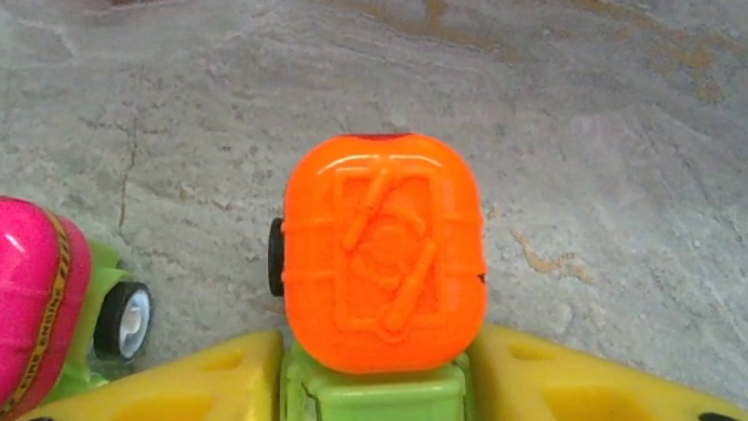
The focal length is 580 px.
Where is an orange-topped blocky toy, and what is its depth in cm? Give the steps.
Pixel: (384, 224)
Opposite edges: (380, 137), (385, 371)
Size in pixels = sqrt((385 - 380)**2 + (371 - 137)**2) = 234 px
Physical size ~ 2.8 cm
Depth = focal length * physical size / size in pixels = 580 * 2.8 / 234 = 6.9 cm
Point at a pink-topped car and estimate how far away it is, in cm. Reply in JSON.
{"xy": [8, 298], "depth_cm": 7.0}
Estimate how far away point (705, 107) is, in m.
0.109
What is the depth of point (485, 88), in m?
0.110
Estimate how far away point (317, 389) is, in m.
0.071
